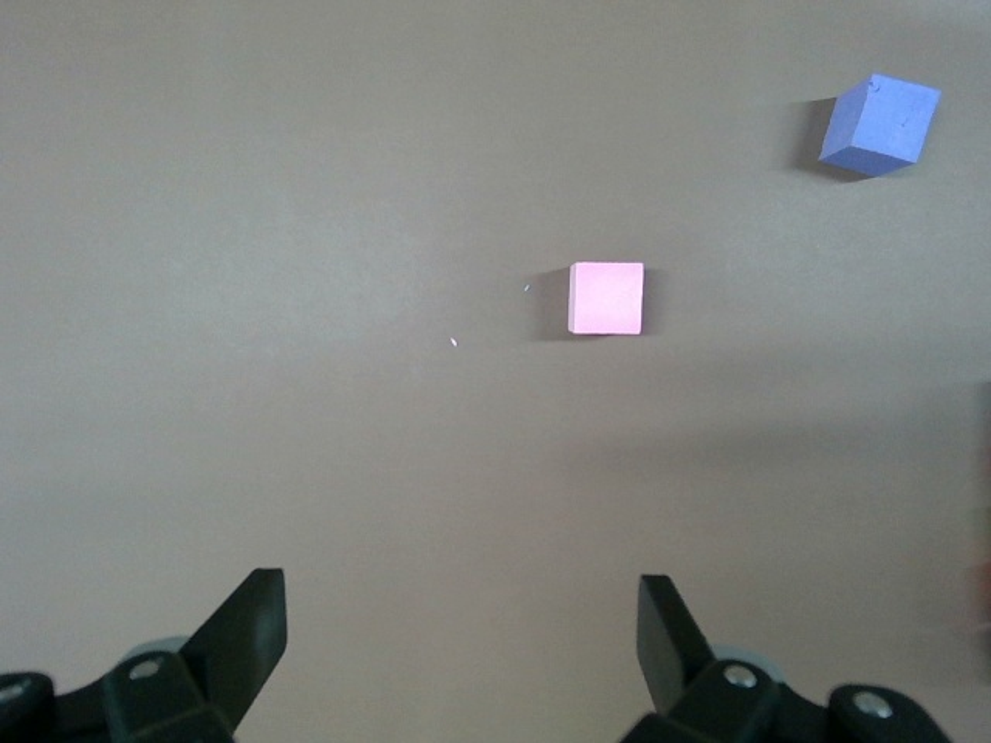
Imagine a barrier running down the right edge of the frame. Which would be nearer to it sideways, the purple block seen at (883, 116) or the pink block seen at (607, 290)?
Answer:
the purple block
Which side of the frame, left or right, would you cut away to lose the pink block seen at (607, 290) while keeping the purple block seen at (883, 116)?
Answer:
left
